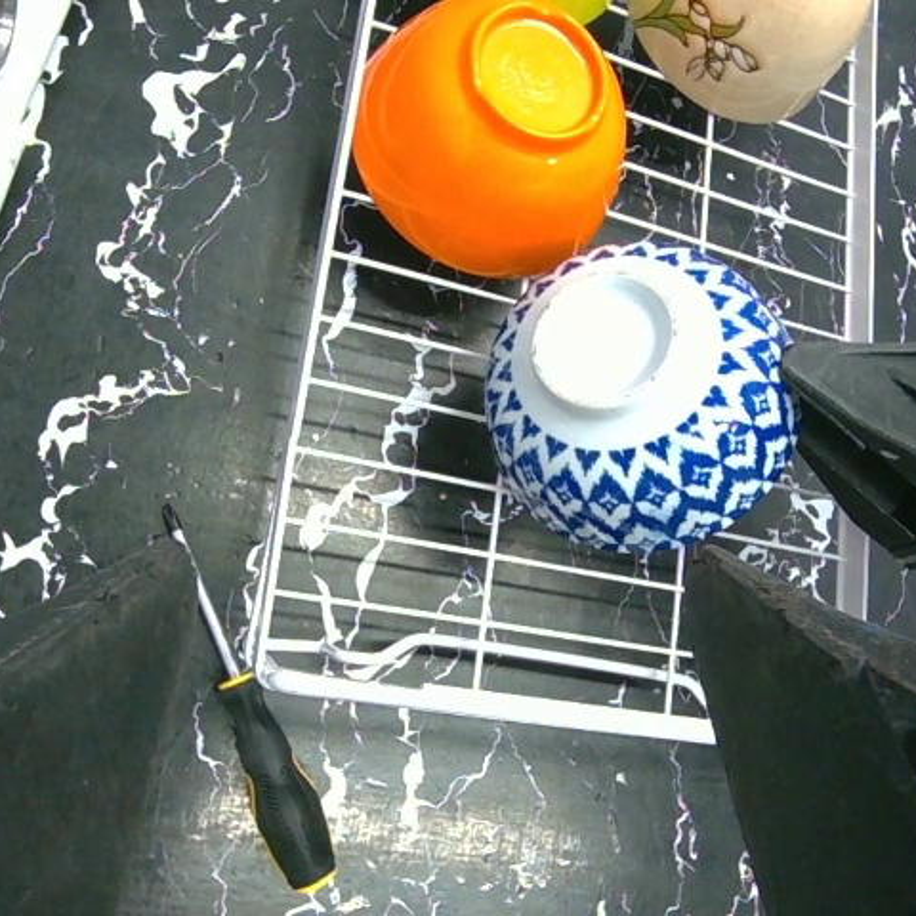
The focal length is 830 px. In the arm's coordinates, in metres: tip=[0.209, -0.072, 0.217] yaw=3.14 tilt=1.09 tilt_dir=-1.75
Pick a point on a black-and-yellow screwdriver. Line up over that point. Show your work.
Black-and-yellow screwdriver: at (289, 811)
Where the gripper would land: (289, 593)
Error right in the image ≈ -0.001 m
Error up in the image ≈ -0.081 m
Image right, in the arm's axes = (cos(yaw), sin(yaw)) = (cos(3.14), sin(3.14)) = (-1.000, 0.002)
Image up, in the arm's axes = (-sin(yaw), cos(yaw)) = (-0.002, -1.000)
Move = error right × image right + error up × image up = -0.001 × (-1.000, 0.002) + (-0.081) × (-0.002, -1.000) = (0.001, 0.081) m
Goal = tip + move = (0.209, -0.072) + (0.001, 0.081) = (0.210, 0.009) m
Length of the move = √(0.001² + 0.081²) = 0.081 m
Already lined up (within 0.02 m)? 0.081 ≥ 0.02, so no
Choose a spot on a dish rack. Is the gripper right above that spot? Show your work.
Dish rack: at (401, 520)
Where the gripper would land: (289, 593)
Error right in the image ≈ 0.047 m
Error up in the image ≈ 0.032 m
Image right, in the arm's axes = (cos(yaw), sin(yaw)) = (cos(3.14), sin(3.14)) = (-1.000, 0.002)
Image up, in the arm's axes = (-sin(yaw), cos(yaw)) = (-0.002, -1.000)
Move = error right × image right + error up × image up = 0.047 × (-1.000, 0.002) + 0.032 × (-0.002, -1.000) = (-0.047, -0.032) m
Goal = tip + move = (0.209, -0.072) + (-0.047, -0.032) = (0.162, -0.104) m
Length of the move = √((-0.047)² + (-0.032)²) = 0.057 m
Lined up (within 0.02 m)? 0.057 ≥ 0.02, so no
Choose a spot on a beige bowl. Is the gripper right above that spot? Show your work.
Beige bowl: at (749, 56)
Where the gripper would land: (289, 593)
Error right in the image ≈ 0.180 m
Error up in the image ≈ 0.231 m
Image right, in the arm's axes = (cos(yaw), sin(yaw)) = (cos(3.14), sin(3.14)) = (-1.000, 0.002)
Image up, in the arm's axes = (-sin(yaw), cos(yaw)) = (-0.002, -1.000)
Move = error right × image right + error up × image up = 0.180 × (-1.000, 0.002) + 0.231 × (-0.002, -1.000) = (-0.180, -0.231) m
Goal = tip + move = (0.209, -0.072) + (-0.180, -0.231) = (0.029, -0.303) m
Length of the move = √((-0.180)² + (-0.231)²) = 0.293 m
Lined up (within 0.02 m)? 0.293 ≥ 0.02, so no
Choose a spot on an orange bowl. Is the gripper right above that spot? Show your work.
Orange bowl: at (491, 104)
Where the gripper would land: (289, 593)
Error right in the image ≈ 0.051 m
Error up in the image ≈ 0.167 m
Image right, in the arm's axes = (cos(yaw), sin(yaw)) = (cos(3.14), sin(3.14)) = (-1.000, 0.002)
Image up, in the arm's axes = (-sin(yaw), cos(yaw)) = (-0.002, -1.000)
Move = error right × image right + error up × image up = 0.051 × (-1.000, 0.002) + 0.167 × (-0.002, -1.000) = (-0.051, -0.167) m
Goal = tip + move = (0.209, -0.072) + (-0.051, -0.167) = (0.158, -0.239) m
Length of the move = √((-0.051)² + (-0.167)²) = 0.175 m
Lined up (within 0.02 m)? 0.175 ≥ 0.02, so no
